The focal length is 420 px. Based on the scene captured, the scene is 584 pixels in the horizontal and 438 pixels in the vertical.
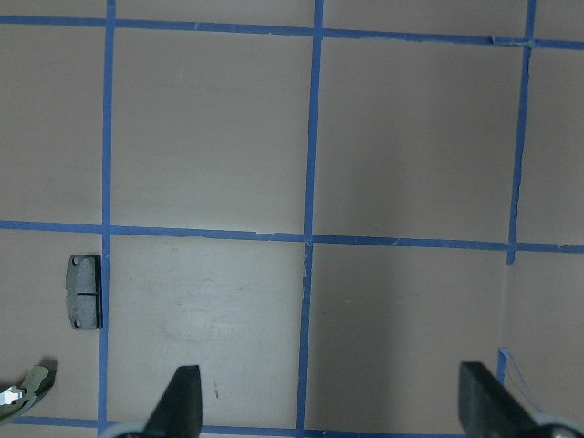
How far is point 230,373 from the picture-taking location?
51.2 centimetres

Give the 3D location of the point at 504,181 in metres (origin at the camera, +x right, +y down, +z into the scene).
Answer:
(0.247, -0.044, 0.501)

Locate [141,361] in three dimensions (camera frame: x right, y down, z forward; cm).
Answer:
(-18.6, 17.4, 51.1)

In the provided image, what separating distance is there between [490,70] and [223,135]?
32.2 centimetres

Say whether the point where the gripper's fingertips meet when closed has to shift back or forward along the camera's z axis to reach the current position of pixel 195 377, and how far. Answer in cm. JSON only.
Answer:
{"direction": "back", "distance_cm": 2.2}

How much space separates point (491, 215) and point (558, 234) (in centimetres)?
8.6

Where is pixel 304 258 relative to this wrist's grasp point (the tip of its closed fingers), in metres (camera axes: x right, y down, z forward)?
(-0.002, -0.010, 0.344)

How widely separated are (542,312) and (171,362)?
45.4cm

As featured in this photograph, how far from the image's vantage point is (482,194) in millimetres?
502

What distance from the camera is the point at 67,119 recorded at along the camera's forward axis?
0.494 meters

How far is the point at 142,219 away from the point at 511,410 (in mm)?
459

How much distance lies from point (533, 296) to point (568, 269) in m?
0.053

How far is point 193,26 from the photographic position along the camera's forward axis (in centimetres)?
48.9

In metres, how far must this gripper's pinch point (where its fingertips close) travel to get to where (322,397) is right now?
0.389

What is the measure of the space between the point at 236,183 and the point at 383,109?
0.193 metres

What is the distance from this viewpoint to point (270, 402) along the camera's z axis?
51.4 centimetres

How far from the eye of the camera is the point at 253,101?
49.4cm

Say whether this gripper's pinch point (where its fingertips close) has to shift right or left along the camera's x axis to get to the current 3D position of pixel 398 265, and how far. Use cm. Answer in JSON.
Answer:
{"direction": "right", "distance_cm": 11.1}

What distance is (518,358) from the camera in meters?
0.513

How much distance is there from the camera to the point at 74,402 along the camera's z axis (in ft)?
1.683

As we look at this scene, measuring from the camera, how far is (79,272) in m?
0.498

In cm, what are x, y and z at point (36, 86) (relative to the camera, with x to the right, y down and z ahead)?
(-30.3, -15.4, 49.1)
